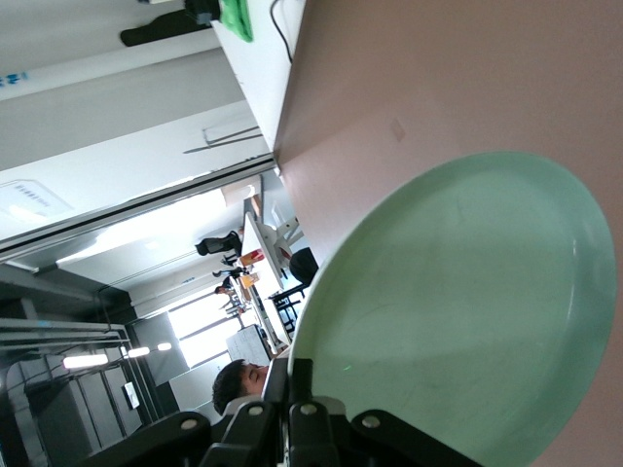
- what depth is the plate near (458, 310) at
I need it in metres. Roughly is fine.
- Close to 0.19 m.
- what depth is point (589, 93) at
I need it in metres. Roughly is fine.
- Close to 0.28 m.
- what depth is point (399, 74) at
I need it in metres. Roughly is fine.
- Close to 0.46 m.
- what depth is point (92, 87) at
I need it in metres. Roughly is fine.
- Close to 2.25 m.
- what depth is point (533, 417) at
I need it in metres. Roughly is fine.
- Close to 0.20 m.
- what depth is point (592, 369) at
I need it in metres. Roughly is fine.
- Close to 0.19 m.
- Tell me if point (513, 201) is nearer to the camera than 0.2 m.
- yes
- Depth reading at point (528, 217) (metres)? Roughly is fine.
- About 0.17 m.
